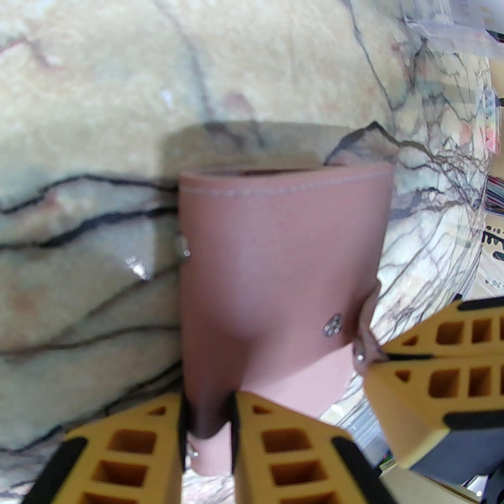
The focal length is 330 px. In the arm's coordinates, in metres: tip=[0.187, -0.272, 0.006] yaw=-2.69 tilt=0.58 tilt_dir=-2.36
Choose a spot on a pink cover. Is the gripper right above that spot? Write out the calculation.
Pink cover: pixel (285, 247)
Going straight down, the gripper lands at: (192, 394)
Gap right in the picture ≈ 0.015 m
Gap up in the picture ≈ 0.048 m
Picture right, in the arm's axes = (cos(yaw), sin(yaw)) = (cos(-2.69), sin(-2.69)) = (-0.900, -0.436)
Picture up, in the arm's axes = (-sin(yaw), cos(yaw)) = (0.436, -0.900)
Move = gap right · picture right + gap up · picture up = 0.015 · (-0.900, -0.436) + 0.048 · (0.436, -0.900) = (0.007, -0.050) m
Goal = tip + move = (0.187, -0.272) + (0.007, -0.050) = (0.194, -0.322) m
Distance to move = √(0.007² + (-0.050)²) = 0.050 m
Lined up (within 0.02 m)? 0.050 ≥ 0.02, so no
